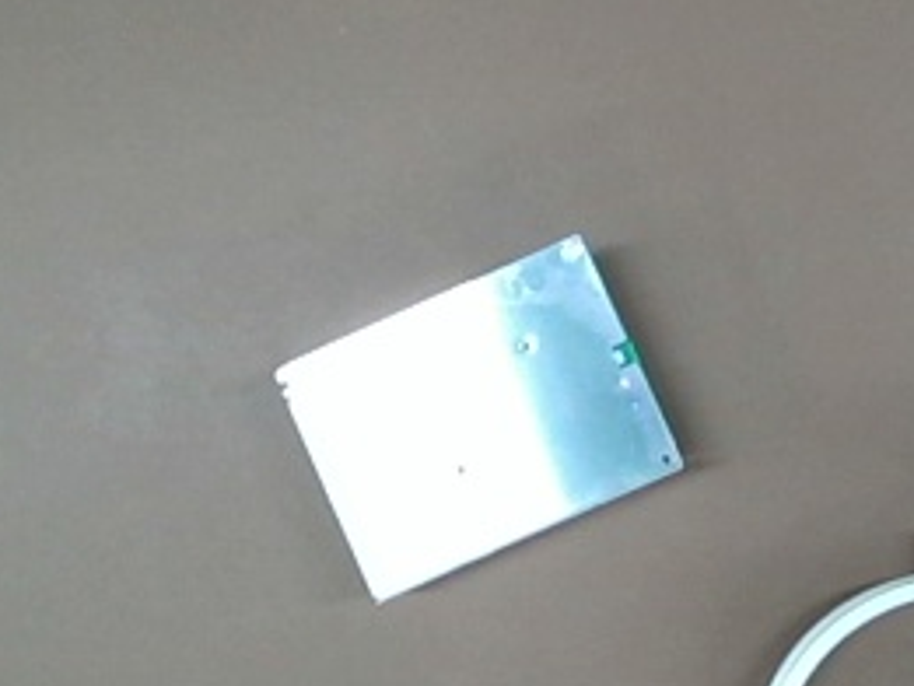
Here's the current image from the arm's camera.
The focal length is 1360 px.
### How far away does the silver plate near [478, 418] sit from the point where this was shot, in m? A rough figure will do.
0.52 m

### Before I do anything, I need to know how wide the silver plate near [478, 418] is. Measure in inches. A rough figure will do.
5 in

